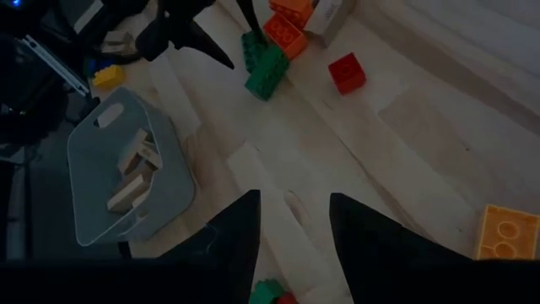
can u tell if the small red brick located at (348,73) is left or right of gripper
It's right for the small red brick located at (348,73).
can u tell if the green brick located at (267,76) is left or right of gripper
It's left for the green brick located at (267,76).
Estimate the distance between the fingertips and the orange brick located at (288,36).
My estimate: 30 cm.
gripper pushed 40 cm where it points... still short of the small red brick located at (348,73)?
No
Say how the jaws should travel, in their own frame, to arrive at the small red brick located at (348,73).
The hand-frame displacement from the fingertips to the small red brick located at (348,73) is 7 cm right, 3 cm up and 22 cm forward.
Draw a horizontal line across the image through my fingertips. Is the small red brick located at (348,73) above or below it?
In the image, the small red brick located at (348,73) is above the fingertips.
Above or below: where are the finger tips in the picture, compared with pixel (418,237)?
The finger tips appear above pixel (418,237) in the picture.
